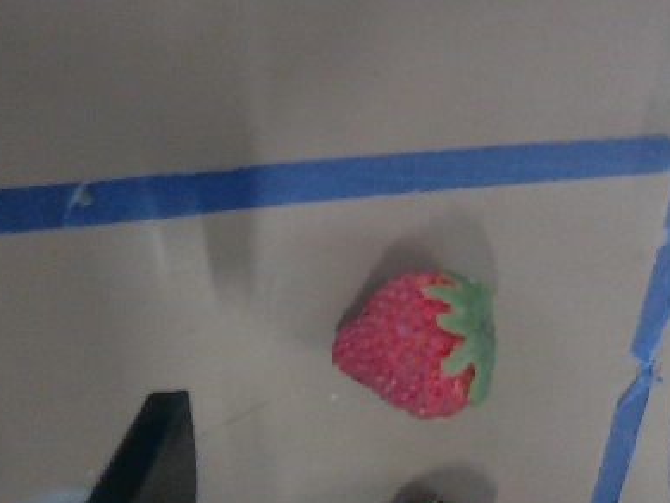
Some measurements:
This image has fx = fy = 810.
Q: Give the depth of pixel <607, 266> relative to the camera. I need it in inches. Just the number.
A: 7.7
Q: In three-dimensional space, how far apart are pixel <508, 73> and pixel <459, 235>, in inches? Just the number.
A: 1.5
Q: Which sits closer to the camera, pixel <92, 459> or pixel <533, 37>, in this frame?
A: pixel <533, 37>
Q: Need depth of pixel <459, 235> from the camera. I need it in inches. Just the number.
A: 7.1
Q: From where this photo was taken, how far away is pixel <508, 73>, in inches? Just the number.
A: 6.4
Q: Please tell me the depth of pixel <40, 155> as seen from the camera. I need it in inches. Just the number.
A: 6.0
